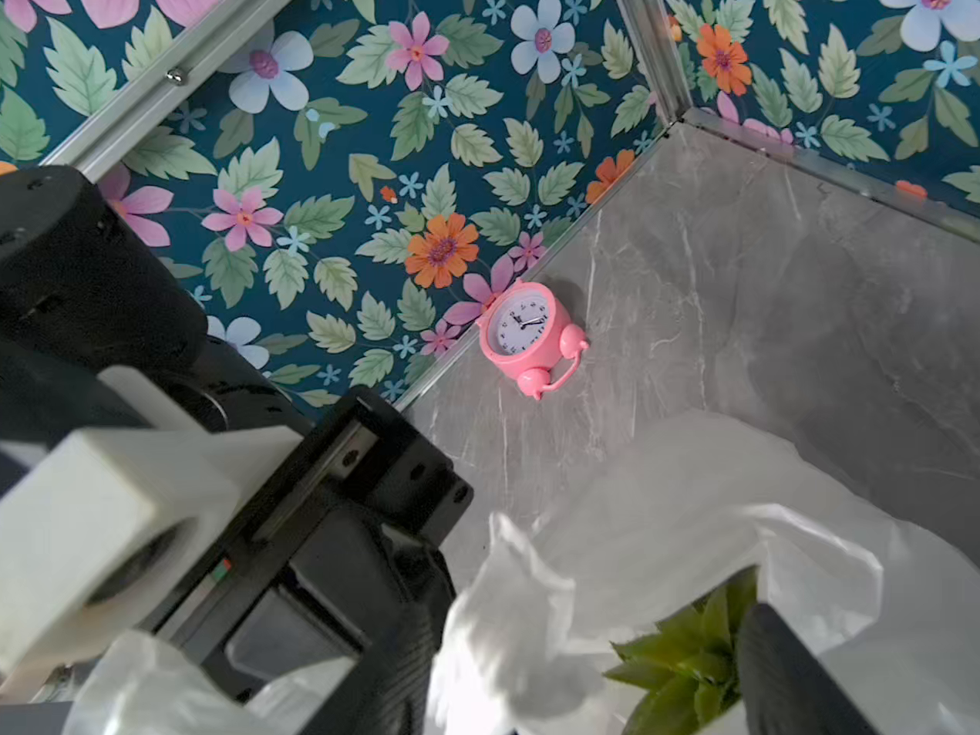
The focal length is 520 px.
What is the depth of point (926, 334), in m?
0.444
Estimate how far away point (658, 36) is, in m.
0.664
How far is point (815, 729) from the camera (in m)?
0.069
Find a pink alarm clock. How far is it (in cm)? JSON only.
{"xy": [527, 332], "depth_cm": 61.3}
